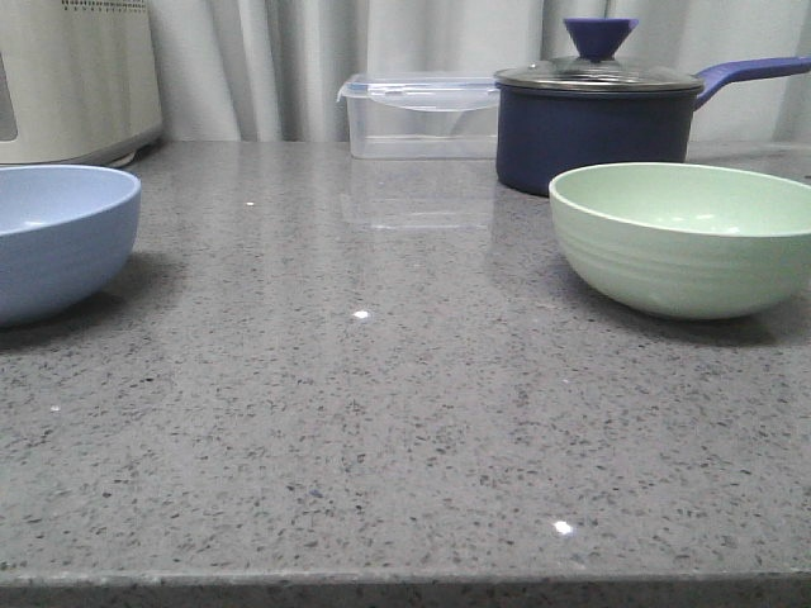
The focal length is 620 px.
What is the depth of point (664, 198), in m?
0.37
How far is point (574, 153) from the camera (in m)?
0.48
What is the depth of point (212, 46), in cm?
71.6
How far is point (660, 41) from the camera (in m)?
0.74
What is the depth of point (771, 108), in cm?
74.7
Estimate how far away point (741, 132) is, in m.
0.77
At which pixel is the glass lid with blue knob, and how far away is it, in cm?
(600, 39), 50.3 cm
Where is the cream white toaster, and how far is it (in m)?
(83, 76), 0.522 m
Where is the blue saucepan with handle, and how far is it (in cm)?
(579, 109), 47.3 cm
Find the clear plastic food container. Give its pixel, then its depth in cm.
(432, 115), 81.5 cm
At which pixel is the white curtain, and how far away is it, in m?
(233, 70), 0.789 m
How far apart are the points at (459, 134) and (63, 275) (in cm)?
58.6
